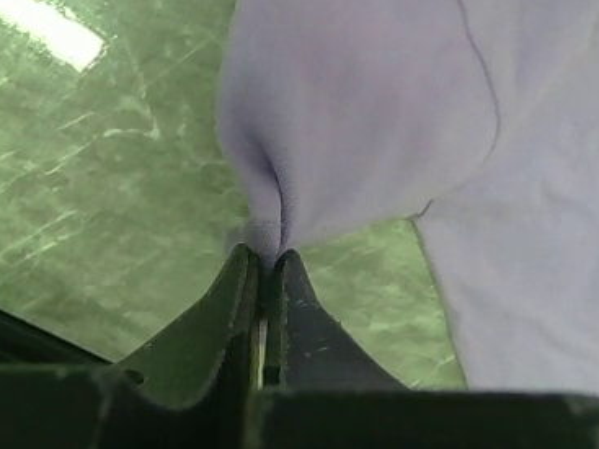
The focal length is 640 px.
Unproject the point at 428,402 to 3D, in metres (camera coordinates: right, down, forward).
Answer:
(0.007, 0.009, 0.033)

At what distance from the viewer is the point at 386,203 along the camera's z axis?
0.316 meters

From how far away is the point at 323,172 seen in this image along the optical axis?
11.74 inches

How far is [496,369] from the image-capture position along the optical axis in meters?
0.387

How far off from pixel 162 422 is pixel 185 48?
0.812 feet

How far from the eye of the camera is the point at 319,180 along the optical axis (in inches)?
11.79

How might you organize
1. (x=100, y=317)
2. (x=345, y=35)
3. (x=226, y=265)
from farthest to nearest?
1. (x=100, y=317)
2. (x=345, y=35)
3. (x=226, y=265)

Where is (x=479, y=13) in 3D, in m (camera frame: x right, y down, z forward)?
(0.082, -0.096, 0.285)

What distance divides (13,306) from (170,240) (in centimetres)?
8.4

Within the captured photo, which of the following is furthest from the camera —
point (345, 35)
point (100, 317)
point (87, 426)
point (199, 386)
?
point (100, 317)

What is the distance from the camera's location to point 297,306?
4.14 inches

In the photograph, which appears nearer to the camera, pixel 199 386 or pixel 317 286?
pixel 199 386

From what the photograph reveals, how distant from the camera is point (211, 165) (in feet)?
0.975

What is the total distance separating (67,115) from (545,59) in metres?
0.223

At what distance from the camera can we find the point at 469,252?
0.346m

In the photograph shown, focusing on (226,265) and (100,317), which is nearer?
(226,265)

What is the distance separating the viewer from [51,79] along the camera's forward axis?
26.7 centimetres

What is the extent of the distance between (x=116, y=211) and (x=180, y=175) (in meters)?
0.035

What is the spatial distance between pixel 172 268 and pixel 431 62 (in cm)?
15.9

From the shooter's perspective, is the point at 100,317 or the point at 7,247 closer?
the point at 7,247

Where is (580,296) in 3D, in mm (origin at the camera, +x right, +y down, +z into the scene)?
(163, 41, 373)

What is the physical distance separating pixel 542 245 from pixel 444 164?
8.5 centimetres

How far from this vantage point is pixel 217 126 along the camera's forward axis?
277 millimetres
